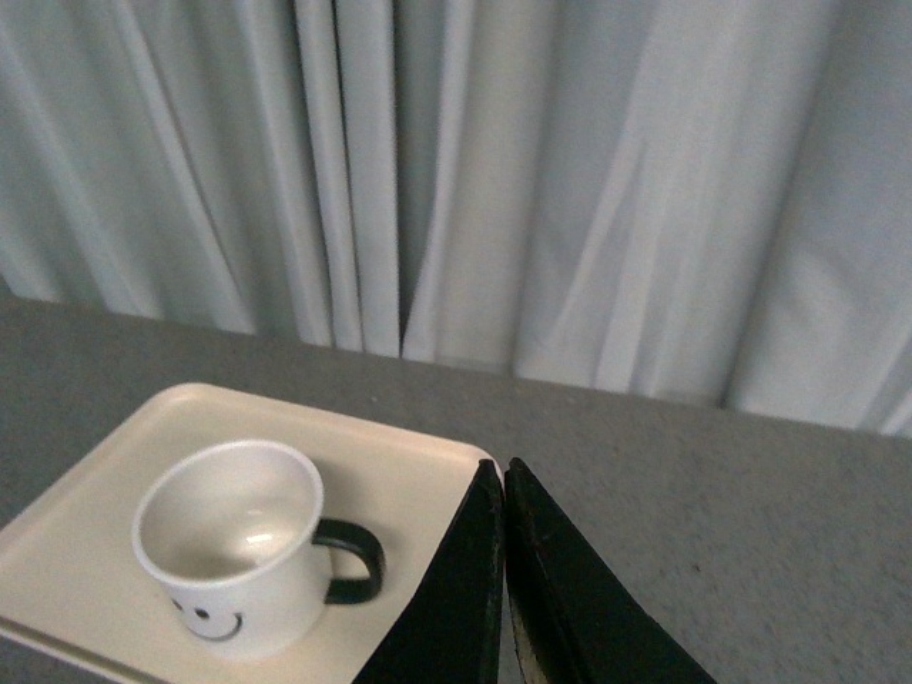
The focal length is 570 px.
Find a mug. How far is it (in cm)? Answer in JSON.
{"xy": [223, 555], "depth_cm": 36.7}
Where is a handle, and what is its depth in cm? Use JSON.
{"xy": [344, 535], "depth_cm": 30.1}
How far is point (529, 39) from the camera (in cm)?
37.9
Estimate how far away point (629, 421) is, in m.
0.494
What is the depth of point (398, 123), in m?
0.447
